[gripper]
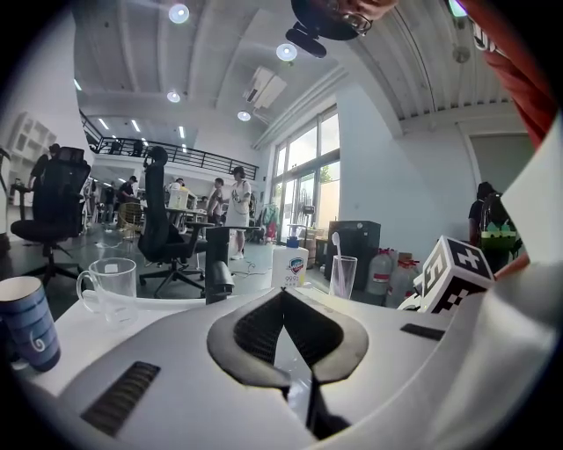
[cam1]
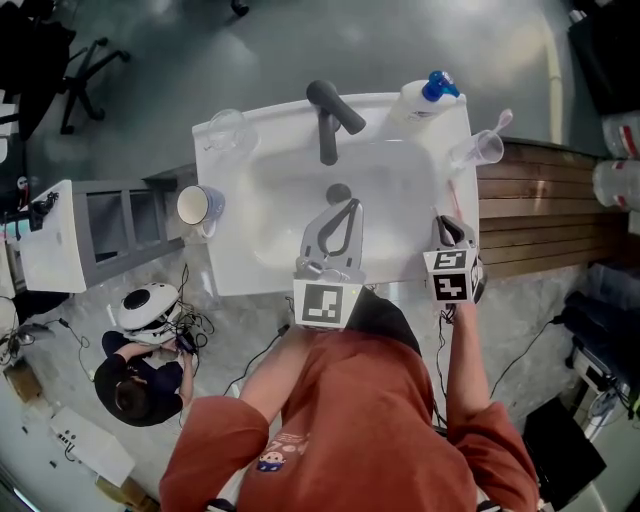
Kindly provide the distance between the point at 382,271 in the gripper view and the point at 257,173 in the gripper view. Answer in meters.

6.78 m

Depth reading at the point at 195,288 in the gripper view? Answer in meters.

1.09 m

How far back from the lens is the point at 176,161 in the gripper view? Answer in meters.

4.92 m

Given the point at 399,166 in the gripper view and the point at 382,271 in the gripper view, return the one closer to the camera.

the point at 382,271 in the gripper view

